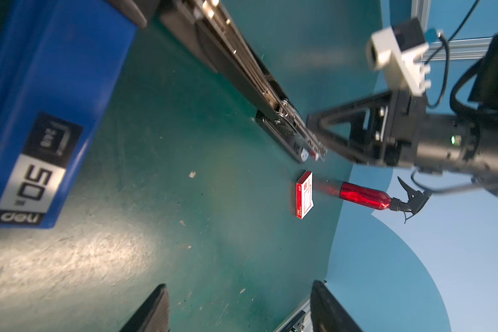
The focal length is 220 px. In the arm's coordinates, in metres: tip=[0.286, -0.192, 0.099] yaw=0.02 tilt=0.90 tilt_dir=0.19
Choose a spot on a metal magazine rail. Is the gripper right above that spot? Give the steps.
Metal magazine rail: at (236, 62)
Going straight down, the gripper lands at: (135, 213)
Offset right in the picture ≈ 0.067 m
Offset up in the picture ≈ 0.089 m
Picture right, in the arm's axes = (cos(yaw), sin(yaw)) = (cos(0.02), sin(0.02)) = (1.000, 0.020)
Picture up, in the arm's axes = (-sin(yaw), cos(yaw)) = (-0.020, 1.000)
Move = offset right * picture right + offset up * picture up = 0.067 * (1.000, 0.020) + 0.089 * (-0.020, 1.000) = (0.065, 0.090) m
Goal = tip + move = (0.286, -0.192) + (0.065, 0.090) = (0.351, -0.102) m
Length of the move = sqrt(0.065^2 + 0.090^2) = 0.111 m
Lined up (within 0.02 m)? 0.111 >= 0.02, so no
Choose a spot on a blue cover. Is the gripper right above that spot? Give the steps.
Blue cover: at (33, 103)
Going straight down, the gripper lands at: (135, 213)
Offset right in the picture ≈ -0.042 m
Offset up in the picture ≈ 0.073 m
Picture right, in the arm's axes = (cos(yaw), sin(yaw)) = (cos(0.02), sin(0.02)) = (1.000, 0.020)
Picture up, in the arm's axes = (-sin(yaw), cos(yaw)) = (-0.020, 1.000)
Move = offset right * picture right + offset up * picture up = -0.042 * (1.000, 0.020) + 0.073 * (-0.020, 1.000) = (-0.043, 0.072) m
Goal = tip + move = (0.286, -0.192) + (-0.043, 0.072) = (0.243, -0.120) m
Length of the move = sqrt((-0.043)^2 + 0.072^2) = 0.084 m
Lined up (within 0.02 m)? 0.084 >= 0.02, so no
